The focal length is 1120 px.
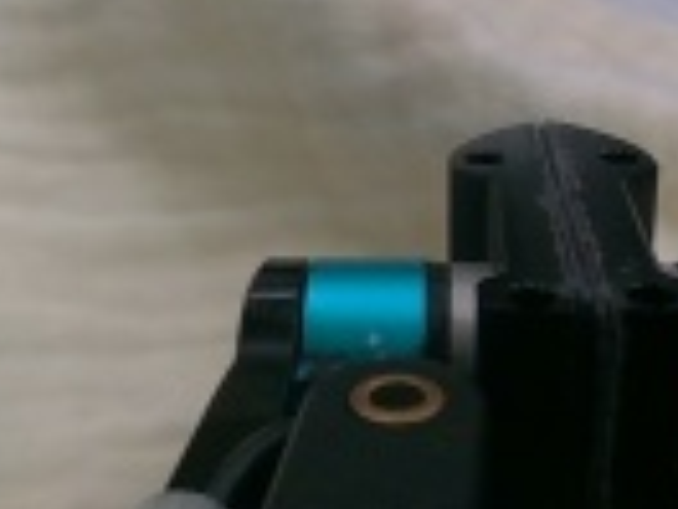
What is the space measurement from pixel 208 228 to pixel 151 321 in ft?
0.063

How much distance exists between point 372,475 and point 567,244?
0.029m

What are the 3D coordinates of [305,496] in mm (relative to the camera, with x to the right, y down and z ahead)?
(-2, 13, 64)

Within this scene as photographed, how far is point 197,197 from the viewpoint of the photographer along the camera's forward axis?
0.163 m

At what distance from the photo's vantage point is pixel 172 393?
13.8cm

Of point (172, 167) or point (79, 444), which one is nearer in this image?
point (79, 444)

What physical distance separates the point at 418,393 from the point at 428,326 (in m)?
0.012

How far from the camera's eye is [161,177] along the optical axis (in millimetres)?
165

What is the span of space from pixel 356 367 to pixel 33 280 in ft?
0.282

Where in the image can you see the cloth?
(192, 69)

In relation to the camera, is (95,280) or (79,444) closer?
(79,444)

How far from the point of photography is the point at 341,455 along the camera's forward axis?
0.067 m

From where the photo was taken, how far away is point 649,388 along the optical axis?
0.077m

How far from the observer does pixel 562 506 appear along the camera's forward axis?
8.1 centimetres

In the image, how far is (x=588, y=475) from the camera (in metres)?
0.080

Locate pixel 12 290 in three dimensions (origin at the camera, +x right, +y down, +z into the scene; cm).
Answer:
(-4.2, 0.4, 15.0)

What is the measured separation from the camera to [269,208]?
162 mm
